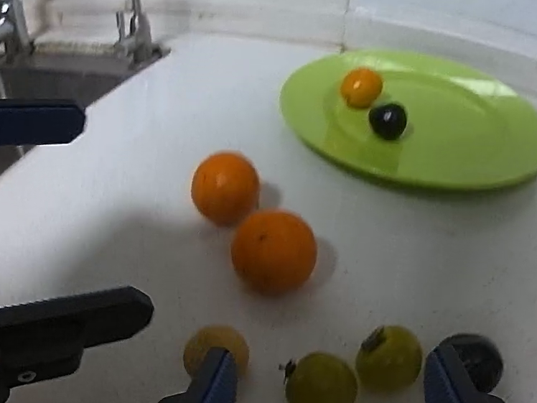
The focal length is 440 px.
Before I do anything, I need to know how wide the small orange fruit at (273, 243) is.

4.0 cm

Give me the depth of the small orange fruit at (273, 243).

19.9 cm

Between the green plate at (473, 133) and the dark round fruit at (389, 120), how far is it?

7.8 cm

